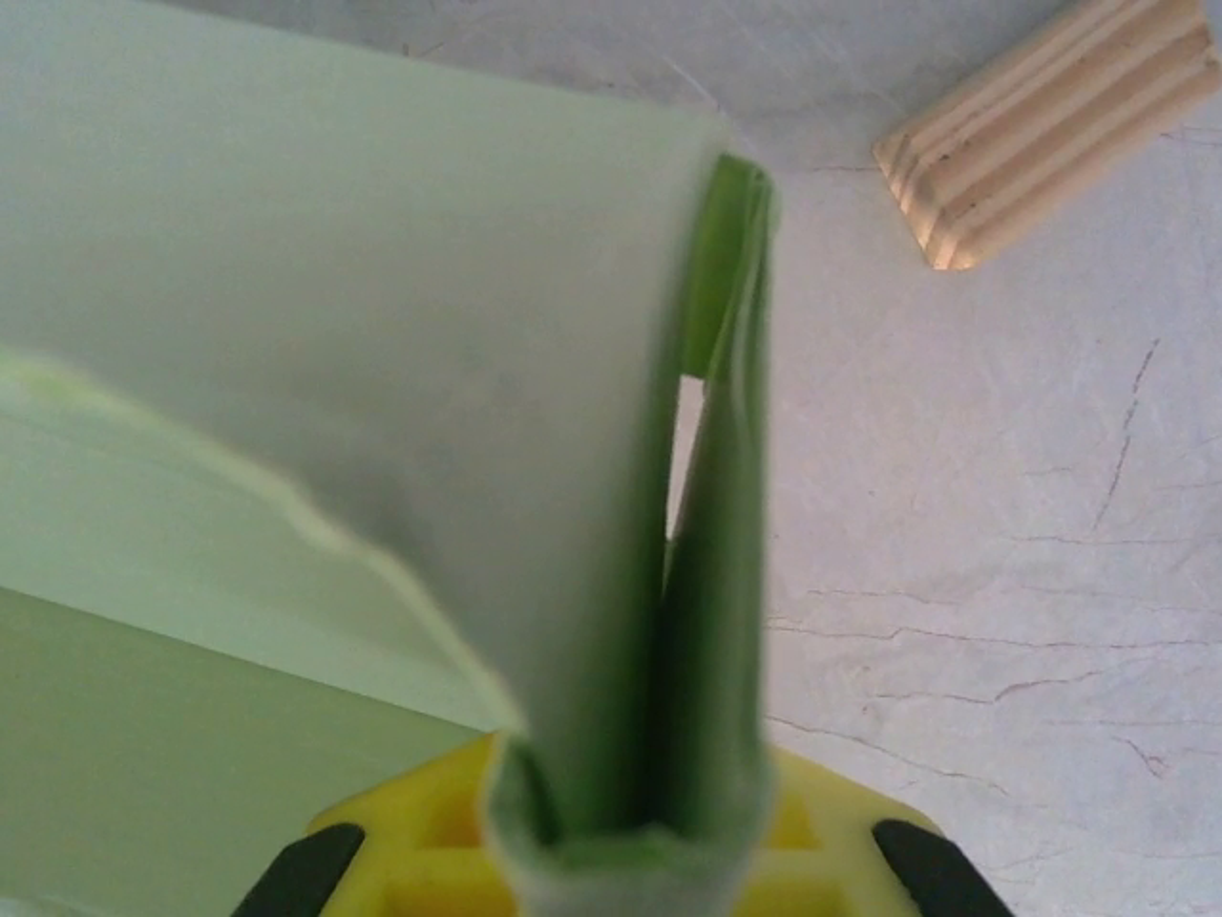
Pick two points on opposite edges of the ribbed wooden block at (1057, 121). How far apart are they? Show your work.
True size ≈ 2.9 cm
Edges: (1010, 52), (1097, 178)
Size in the image = √((1097 - 1010)² + (178 - 52)²) = 153 px
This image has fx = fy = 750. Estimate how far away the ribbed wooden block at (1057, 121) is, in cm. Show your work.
Depth = focal length × true size / size in the image = 750 × 2.9 / 153 = 14.2 cm
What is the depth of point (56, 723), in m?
0.144
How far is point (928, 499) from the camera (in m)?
0.169
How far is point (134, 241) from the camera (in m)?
0.119
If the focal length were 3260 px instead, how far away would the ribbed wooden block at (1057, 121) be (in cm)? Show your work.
Depth = focal length × true size / size in the image = 3260 × 2.9 / 153 = 61.8 cm
